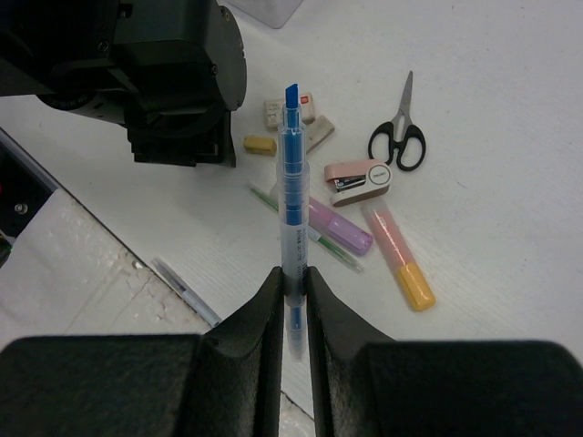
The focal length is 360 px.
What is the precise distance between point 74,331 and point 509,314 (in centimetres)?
44.8

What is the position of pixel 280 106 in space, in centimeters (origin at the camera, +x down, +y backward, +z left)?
(-12.8, -39.2, 2.0)

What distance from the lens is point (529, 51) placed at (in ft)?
1.25

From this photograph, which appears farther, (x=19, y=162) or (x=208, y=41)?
(x=19, y=162)

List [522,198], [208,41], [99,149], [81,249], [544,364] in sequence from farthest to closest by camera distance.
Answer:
[99,149] > [81,249] > [522,198] > [208,41] > [544,364]

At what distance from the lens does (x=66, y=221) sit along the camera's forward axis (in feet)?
1.36

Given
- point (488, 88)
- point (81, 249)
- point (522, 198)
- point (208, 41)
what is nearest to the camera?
point (208, 41)

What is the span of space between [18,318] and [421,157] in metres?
0.48

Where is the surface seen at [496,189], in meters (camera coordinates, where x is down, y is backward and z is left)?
(-0.034, -0.357, -0.198)

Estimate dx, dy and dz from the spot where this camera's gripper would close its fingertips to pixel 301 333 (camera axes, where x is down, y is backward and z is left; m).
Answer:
(0.032, -0.014, -0.003)

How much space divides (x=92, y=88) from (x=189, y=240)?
0.706 feet

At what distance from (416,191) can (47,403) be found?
0.37 meters

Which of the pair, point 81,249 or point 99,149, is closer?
point 81,249

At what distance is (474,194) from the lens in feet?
1.18

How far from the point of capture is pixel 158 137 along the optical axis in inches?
10.98

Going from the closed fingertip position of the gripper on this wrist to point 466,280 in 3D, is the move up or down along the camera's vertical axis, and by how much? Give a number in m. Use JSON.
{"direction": "down", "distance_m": 0.037}

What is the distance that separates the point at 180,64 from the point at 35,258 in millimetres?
355

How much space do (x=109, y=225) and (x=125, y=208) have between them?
2.6 cm

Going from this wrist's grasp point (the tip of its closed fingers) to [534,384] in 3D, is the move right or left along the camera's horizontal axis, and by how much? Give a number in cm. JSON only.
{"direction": "right", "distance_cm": 2.2}

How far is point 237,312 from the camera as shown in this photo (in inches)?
3.79

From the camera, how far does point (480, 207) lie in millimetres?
356

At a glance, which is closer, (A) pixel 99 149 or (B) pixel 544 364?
(B) pixel 544 364

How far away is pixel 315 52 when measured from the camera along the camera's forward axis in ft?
1.37

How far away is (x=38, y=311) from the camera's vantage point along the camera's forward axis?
0.40 m

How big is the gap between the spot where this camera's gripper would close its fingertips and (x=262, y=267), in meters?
0.23

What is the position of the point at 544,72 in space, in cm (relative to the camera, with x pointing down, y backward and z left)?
(-16.0, -37.3, -25.9)

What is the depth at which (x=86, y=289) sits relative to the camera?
39.4 centimetres
